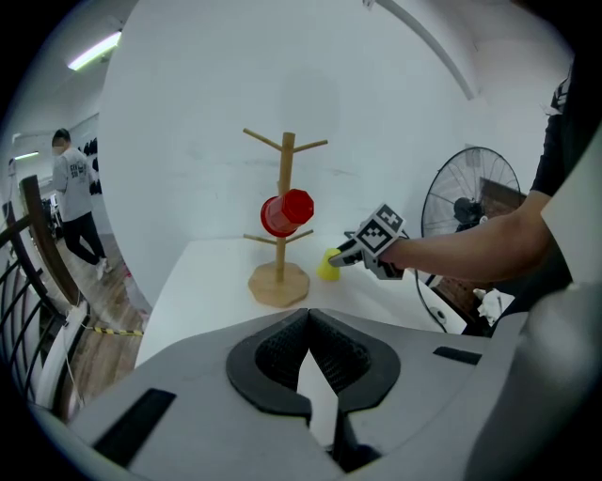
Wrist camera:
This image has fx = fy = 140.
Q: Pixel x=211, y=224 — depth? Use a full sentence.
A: In camera coordinates, pixel x=211, y=224 has a depth of 48.3 cm.
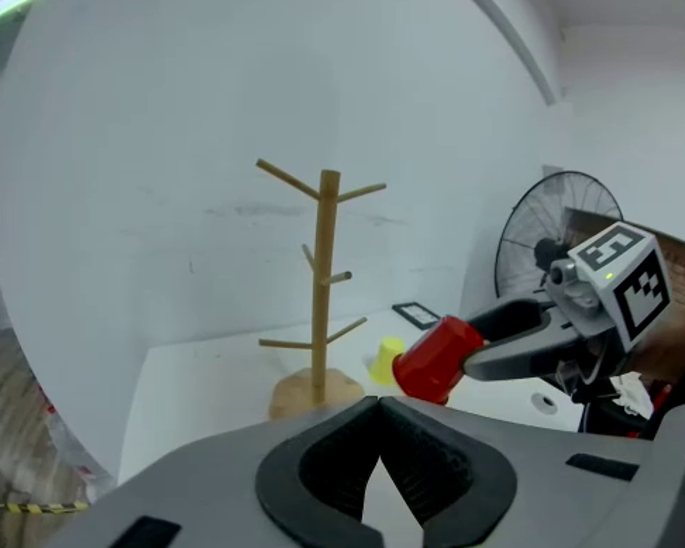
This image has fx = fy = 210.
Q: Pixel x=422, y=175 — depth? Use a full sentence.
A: In camera coordinates, pixel x=422, y=175 has a depth of 60.7 cm.
